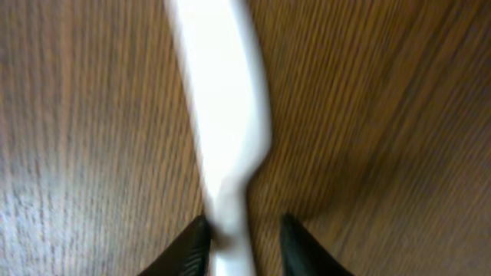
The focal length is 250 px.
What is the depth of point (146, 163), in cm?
8.6
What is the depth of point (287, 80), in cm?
8.3
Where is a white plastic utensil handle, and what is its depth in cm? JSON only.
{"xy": [220, 64], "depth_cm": 7.6}
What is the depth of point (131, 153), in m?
0.084
